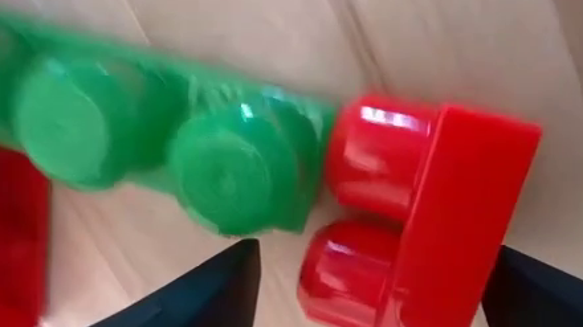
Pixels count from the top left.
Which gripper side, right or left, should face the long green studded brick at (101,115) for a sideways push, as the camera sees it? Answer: left
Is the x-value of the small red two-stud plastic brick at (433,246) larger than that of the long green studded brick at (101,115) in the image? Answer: yes
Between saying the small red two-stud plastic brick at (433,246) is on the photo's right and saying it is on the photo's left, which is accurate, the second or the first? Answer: the first
